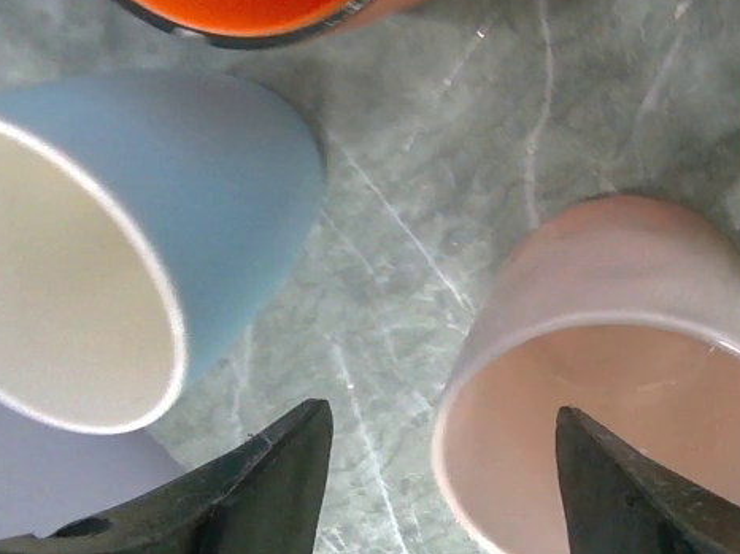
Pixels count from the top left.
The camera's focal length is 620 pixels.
> Scanning the photo from left to right, which object comes up first: the peach mug located at (628, 315) or the light blue mug located at (129, 211)?
the light blue mug
> To start with the leftmost of the two items in the image, which should the arm pick up, the peach mug located at (628, 315) or the light blue mug located at (129, 211)?
the light blue mug
